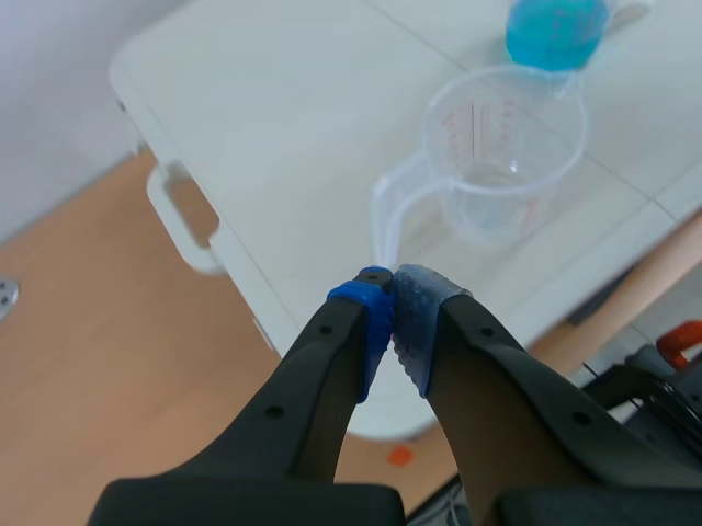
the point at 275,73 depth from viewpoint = 16.7 in
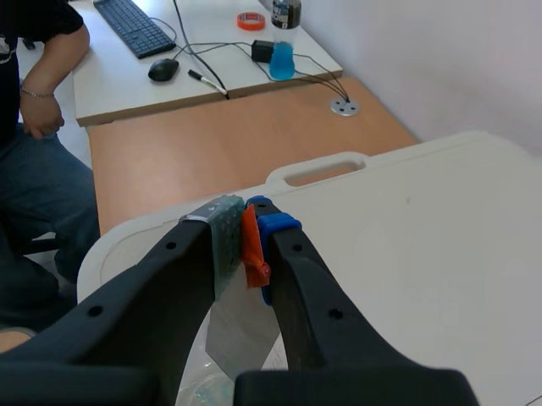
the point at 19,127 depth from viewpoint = 31.6 in
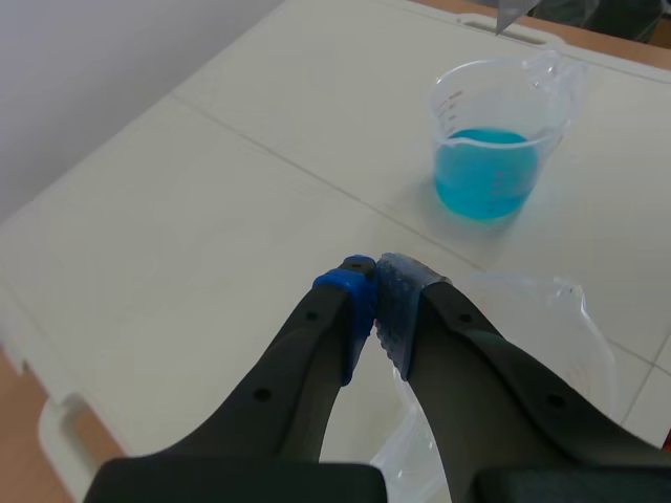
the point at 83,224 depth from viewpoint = 15.3 in
